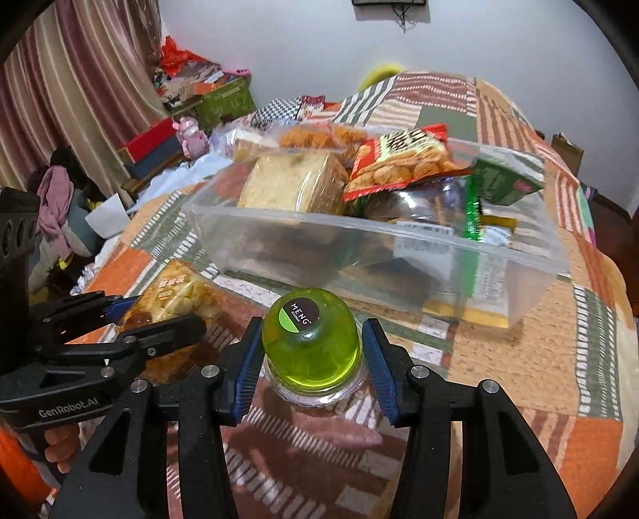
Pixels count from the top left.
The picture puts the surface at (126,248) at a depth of 30.5 cm.
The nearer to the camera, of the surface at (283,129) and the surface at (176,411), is the surface at (176,411).
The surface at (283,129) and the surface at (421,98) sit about 38.0 cm from each other.
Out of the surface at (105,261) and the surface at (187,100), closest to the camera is the surface at (105,261).
